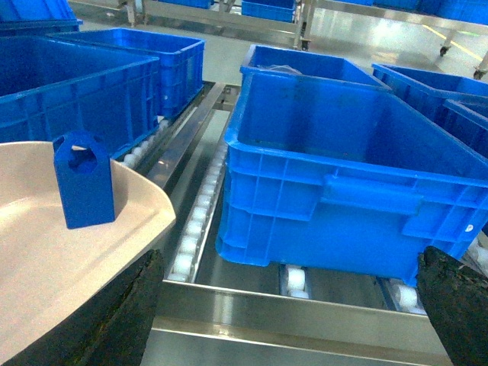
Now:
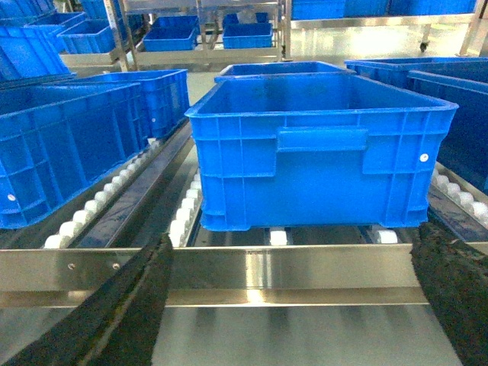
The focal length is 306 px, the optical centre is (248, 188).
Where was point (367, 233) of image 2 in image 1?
[385, 284]
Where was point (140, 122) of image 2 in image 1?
[153, 101]
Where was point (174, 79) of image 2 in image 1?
[192, 53]
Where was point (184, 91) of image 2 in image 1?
[199, 65]
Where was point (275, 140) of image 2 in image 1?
[320, 188]
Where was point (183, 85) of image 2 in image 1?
[199, 59]
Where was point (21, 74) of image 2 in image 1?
[21, 15]
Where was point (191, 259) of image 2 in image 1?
[206, 297]
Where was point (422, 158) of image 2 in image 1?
[466, 229]
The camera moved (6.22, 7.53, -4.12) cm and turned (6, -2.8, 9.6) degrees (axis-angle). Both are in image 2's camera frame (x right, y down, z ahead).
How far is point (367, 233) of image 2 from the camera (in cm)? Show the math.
Same point in image 1: (385, 284)
Lens distortion: small
With the camera's turn undone = (385, 284) rotated by (-6, 2.8, -9.6) degrees = (427, 296)
Disparity in y = 296 - 233 = 63 px
Pixels from centre = 296 - 188 = 108 px
Depth = (focal length * move down - pixels from centre * move ahead) / disparity = (306 * 7.53 - 108 * (-4.12)) / 63 = (2304.18 - (-444.96)) / 63 = 2749.14 / 63 = 43.6 cm
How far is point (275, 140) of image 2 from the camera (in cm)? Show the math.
Same point in image 1: (320, 188)
Lens distortion: small
With the camera's turn undone = (320, 188) rotated by (-6, 2.8, -9.6) degrees = (338, 207)
Disparity in y = 207 - 140 = 67 px
Pixels from centre = 207 - 188 = 19 px
Depth = (focal length * move down - pixels from centre * move ahead) / disparity = (306 * 7.53 - 19 * (-4.12)) / 67 = (2304.18 - (-78.28)) / 67 = 2382.46 / 67 = 35.6 cm
